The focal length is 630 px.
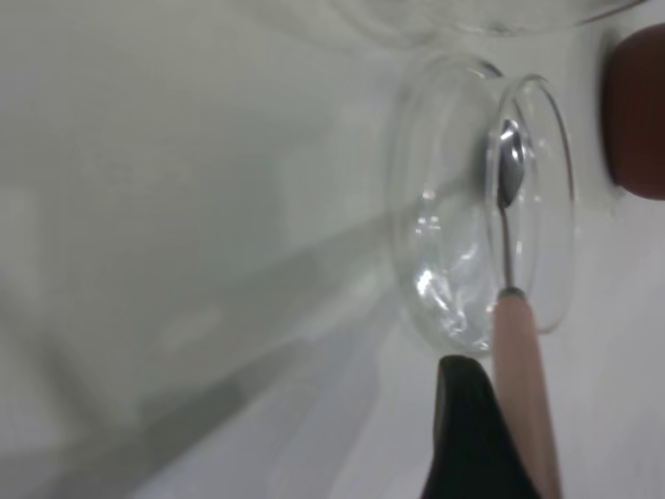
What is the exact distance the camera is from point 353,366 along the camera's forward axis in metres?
0.159

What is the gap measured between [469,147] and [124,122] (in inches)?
5.14

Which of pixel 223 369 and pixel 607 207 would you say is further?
pixel 607 207

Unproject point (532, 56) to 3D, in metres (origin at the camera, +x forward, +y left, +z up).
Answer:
(0.258, -0.078, 0.081)

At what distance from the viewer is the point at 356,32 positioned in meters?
0.160

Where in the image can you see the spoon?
[515, 313]

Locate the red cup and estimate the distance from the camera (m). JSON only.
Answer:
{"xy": [636, 108], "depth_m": 0.319}

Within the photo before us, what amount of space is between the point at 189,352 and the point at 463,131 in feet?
0.416

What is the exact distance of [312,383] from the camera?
0.146 meters

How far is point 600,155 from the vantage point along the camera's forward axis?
0.336 m

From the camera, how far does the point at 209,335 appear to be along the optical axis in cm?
12.1

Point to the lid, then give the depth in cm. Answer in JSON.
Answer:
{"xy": [457, 207], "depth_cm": 20.4}

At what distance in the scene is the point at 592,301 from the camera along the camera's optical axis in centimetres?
32.8

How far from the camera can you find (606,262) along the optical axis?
13.71 inches

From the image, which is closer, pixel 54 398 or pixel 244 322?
pixel 54 398

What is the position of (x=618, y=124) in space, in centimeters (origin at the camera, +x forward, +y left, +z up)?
(32.7, -14.2, 6.8)

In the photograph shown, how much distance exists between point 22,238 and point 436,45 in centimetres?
13.9

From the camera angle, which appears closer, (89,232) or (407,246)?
(89,232)

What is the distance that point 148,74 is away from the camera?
0.361 feet
